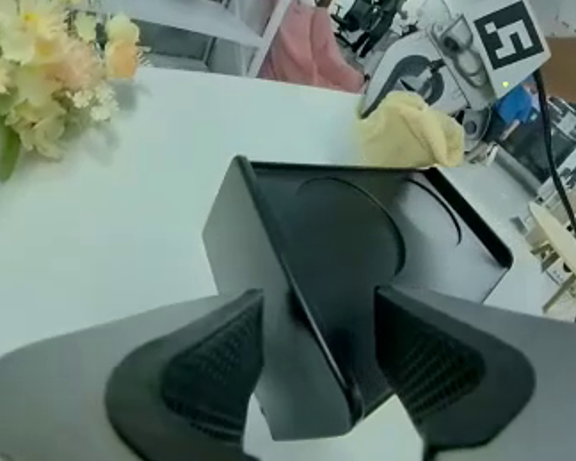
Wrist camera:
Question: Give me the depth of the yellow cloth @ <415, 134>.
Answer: 22.7 centimetres.

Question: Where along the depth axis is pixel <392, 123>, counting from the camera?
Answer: 23.5 centimetres.

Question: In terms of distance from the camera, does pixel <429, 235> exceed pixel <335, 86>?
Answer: No.

